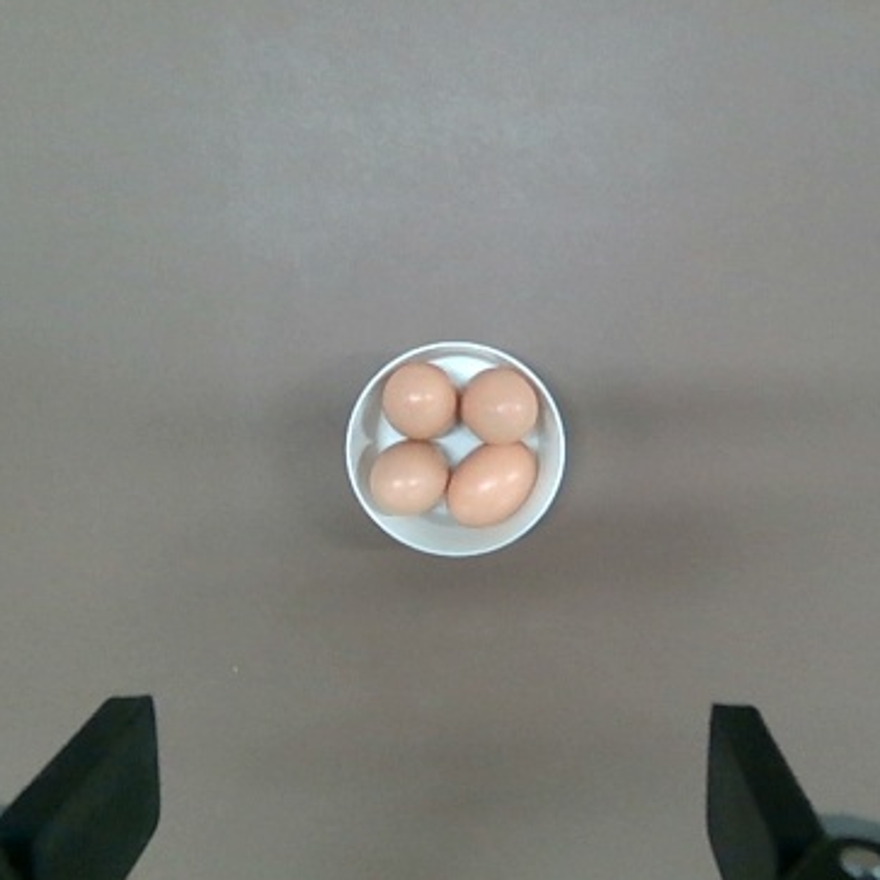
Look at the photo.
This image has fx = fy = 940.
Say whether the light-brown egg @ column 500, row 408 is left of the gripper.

no

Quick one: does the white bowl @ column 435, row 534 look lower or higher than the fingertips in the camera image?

higher

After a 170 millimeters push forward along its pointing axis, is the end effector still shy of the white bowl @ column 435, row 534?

yes

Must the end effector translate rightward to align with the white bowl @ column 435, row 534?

no

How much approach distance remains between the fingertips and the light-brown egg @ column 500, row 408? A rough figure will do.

34 centimeters

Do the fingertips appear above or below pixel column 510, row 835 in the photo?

above

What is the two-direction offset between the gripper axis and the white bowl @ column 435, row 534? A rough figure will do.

2 centimeters left, 7 centimeters down

